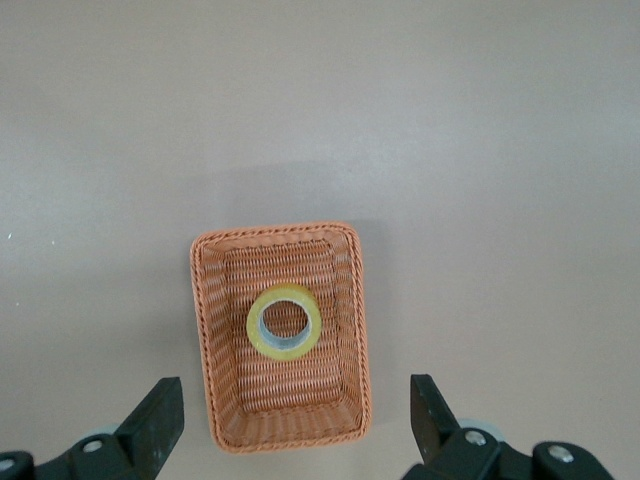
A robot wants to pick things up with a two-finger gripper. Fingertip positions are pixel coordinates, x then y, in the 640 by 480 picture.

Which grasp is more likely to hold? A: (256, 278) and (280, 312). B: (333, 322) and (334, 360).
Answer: A

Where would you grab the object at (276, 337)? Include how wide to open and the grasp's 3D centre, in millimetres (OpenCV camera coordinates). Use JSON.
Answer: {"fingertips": [[299, 321], [326, 326]], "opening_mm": 44, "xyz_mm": [-15, 128, 605]}

